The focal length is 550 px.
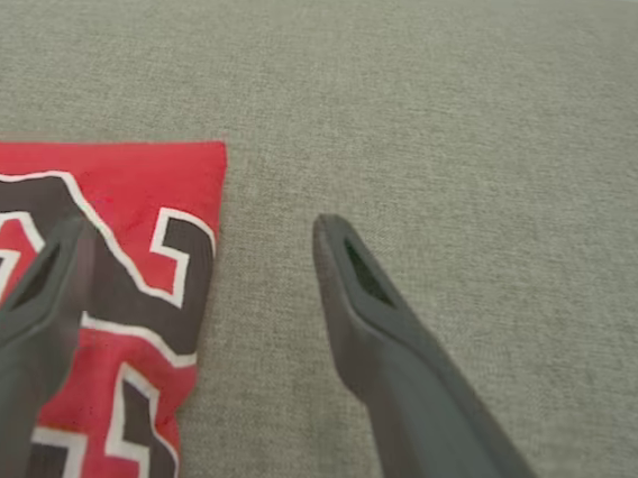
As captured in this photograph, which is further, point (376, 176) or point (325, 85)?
point (325, 85)

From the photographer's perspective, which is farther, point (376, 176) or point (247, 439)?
point (376, 176)

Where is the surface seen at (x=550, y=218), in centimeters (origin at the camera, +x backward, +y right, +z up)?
(-20.1, 7.7, 0.7)

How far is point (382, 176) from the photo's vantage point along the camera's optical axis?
20.1cm

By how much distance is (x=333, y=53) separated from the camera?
0.260m

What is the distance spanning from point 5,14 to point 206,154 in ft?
0.569

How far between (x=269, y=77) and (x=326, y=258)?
0.502 ft

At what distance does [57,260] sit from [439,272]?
11.9 cm

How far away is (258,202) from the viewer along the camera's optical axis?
0.598ft

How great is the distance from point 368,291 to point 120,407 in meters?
0.051

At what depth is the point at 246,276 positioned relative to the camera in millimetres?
162

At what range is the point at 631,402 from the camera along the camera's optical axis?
0.160 m

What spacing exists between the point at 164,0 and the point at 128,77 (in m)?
0.090

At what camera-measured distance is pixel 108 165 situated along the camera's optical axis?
14.4 centimetres

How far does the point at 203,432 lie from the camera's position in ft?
0.430

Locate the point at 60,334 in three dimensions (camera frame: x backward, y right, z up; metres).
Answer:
(-0.080, -0.040, -0.015)

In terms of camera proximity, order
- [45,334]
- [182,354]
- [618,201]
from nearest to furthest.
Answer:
1. [45,334]
2. [182,354]
3. [618,201]

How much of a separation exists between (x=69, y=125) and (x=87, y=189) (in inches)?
2.94

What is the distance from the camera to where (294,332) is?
15.3cm

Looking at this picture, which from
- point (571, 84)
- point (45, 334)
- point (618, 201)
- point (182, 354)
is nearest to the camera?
point (45, 334)

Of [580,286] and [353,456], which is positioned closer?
[353,456]

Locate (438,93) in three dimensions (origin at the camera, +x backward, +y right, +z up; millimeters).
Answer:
(-245, 50, 63)

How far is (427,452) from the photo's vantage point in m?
0.070
